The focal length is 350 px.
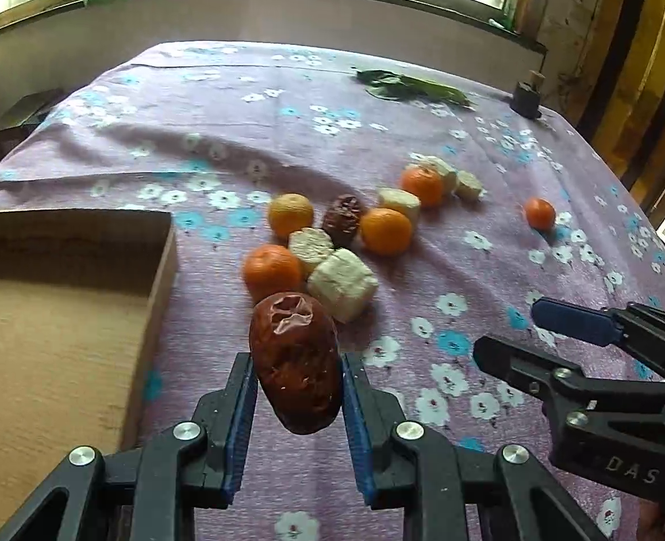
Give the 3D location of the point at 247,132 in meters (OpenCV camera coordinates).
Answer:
(-0.087, -0.145, 0.342)

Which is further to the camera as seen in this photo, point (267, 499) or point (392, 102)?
point (392, 102)

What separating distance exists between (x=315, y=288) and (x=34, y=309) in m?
0.186

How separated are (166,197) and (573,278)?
1.191 ft

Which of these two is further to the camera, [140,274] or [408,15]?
[408,15]

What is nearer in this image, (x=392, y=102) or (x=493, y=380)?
(x=493, y=380)

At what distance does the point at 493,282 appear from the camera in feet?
0.843

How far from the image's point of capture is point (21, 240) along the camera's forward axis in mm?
193

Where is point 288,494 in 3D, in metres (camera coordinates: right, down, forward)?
(-0.018, 0.105, 0.141)

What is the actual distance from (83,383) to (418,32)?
1.371m

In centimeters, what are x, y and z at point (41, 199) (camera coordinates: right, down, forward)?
(-26.4, -6.6, 23.7)

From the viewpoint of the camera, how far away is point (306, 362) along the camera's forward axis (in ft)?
0.338

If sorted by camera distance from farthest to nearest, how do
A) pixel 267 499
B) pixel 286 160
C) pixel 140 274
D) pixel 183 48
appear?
1. pixel 183 48
2. pixel 286 160
3. pixel 140 274
4. pixel 267 499

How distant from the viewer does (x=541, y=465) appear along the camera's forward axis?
0.199 ft

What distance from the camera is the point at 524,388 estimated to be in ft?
0.407

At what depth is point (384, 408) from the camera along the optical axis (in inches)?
3.45

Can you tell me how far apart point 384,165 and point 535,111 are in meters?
0.456

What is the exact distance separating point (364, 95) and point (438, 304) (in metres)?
0.353

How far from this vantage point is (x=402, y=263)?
0.250 meters

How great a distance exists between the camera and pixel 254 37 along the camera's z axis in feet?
3.466

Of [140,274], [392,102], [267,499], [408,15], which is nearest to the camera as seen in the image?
[267,499]

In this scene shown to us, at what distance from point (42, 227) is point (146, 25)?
1.269 meters

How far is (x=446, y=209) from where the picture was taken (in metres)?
0.302
